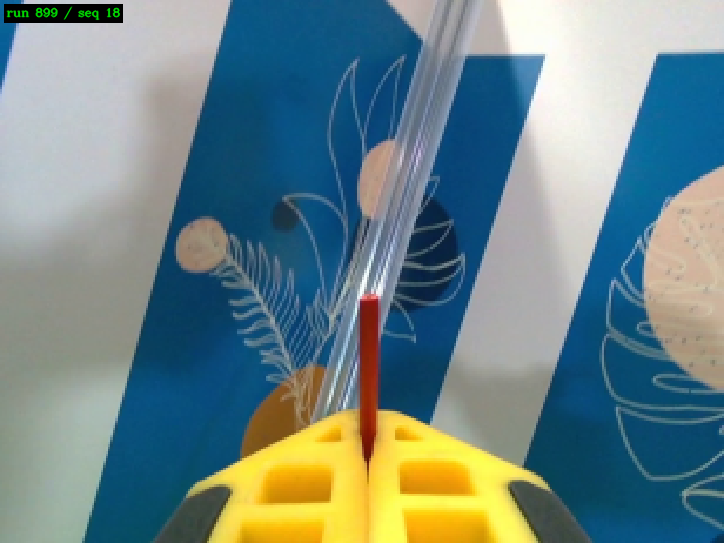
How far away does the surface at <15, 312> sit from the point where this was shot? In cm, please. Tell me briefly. The camera depth at the surface at <15, 312> is 29.8 centimeters.
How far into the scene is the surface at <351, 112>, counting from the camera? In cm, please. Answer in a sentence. In camera coordinates, the surface at <351, 112> has a depth of 48.9 centimeters.
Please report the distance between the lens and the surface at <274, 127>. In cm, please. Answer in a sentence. The surface at <274, 127> lies at roughly 41.8 centimeters from the camera.
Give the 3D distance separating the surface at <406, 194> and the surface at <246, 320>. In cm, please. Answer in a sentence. Measured point to point, the surface at <406, 194> and the surface at <246, 320> are 25.3 centimeters apart.
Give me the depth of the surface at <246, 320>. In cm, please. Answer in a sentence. The surface at <246, 320> lies at roughly 45.1 centimeters from the camera.
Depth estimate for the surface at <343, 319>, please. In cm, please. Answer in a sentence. Looking through the camera, the surface at <343, 319> is about 56.8 centimeters away.
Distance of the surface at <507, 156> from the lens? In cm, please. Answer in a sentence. The range from the camera to the surface at <507, 156> is 51.0 centimeters.
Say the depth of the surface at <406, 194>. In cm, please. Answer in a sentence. Seen from the camera, the surface at <406, 194> lies at a depth of 56.1 centimeters.
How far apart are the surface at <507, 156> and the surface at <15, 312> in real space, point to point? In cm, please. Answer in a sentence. distance from the surface at <507, 156> to the surface at <15, 312> is roughly 48.1 centimeters
